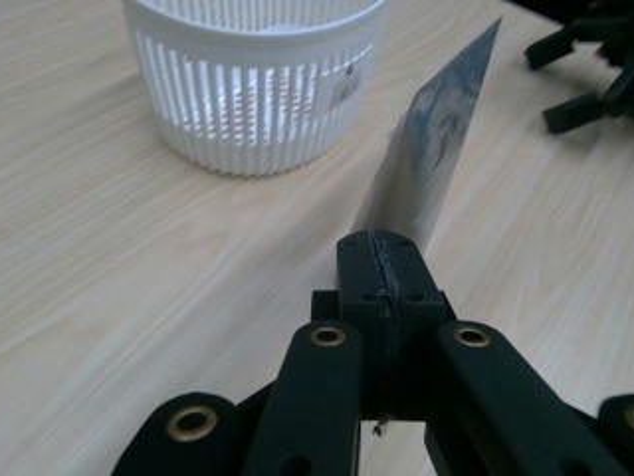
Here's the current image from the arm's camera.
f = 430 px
As seen in the photo, which lies farther from the camera: the spot at pixel column 506, row 316 or the tube at column 430, row 149?
Options: the spot at pixel column 506, row 316 | the tube at column 430, row 149
Answer:
the spot at pixel column 506, row 316
Let me know the depth of the spot at pixel column 28, row 441.
Options: 181 mm | 110 mm | 297 mm
Answer:
181 mm
Tell me the distance between the camera and the spot at pixel column 545, row 219.
Options: 509 mm | 289 mm | 1575 mm | 895 mm
Answer:
289 mm
Give the range difference of the spot at pixel column 633, row 86 relative to the spot at pixel column 248, row 92.
Options: 343 mm | 688 mm | 85 mm | 171 mm
Answer:
85 mm
The spot at pixel column 577, row 334 and the spot at pixel column 478, row 159: which one is nearer to the camera?
Options: the spot at pixel column 577, row 334 | the spot at pixel column 478, row 159
Answer:
the spot at pixel column 577, row 334
